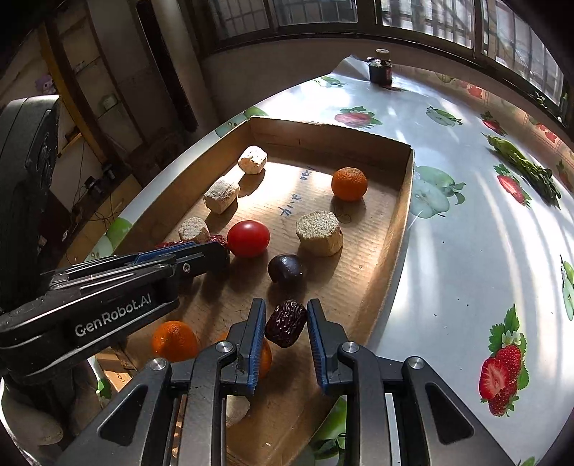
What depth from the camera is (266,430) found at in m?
0.102

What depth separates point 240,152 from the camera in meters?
0.256

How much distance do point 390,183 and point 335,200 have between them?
0.207 ft

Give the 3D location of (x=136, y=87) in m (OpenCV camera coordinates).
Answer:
(-1.112, -1.207, 1.041)

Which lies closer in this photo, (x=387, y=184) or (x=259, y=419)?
(x=259, y=419)

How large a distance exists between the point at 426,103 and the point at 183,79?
1.627m

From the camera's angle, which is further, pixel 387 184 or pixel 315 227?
pixel 387 184

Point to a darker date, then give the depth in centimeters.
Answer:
[286,323], 10.9 centimeters

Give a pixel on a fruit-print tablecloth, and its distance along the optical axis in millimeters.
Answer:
[466, 251], 143 millimeters

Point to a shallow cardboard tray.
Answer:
(402, 201)

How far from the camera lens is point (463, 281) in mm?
131

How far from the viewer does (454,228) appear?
0.157 meters

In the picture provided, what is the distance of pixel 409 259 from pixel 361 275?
0.044 m

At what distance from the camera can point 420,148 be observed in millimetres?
224

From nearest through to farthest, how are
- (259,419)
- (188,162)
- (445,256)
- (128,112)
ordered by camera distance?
(259,419) → (445,256) → (188,162) → (128,112)

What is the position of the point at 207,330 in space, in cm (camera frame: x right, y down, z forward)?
(-5.5, 6.0, 14.5)

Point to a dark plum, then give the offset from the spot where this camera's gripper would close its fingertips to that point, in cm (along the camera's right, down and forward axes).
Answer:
(286,269), offset (0.1, -2.3, 1.0)

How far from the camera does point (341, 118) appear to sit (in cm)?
28.6

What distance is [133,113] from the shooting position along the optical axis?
3.835ft

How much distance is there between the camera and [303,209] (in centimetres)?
19.0

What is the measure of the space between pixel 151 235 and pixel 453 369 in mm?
282
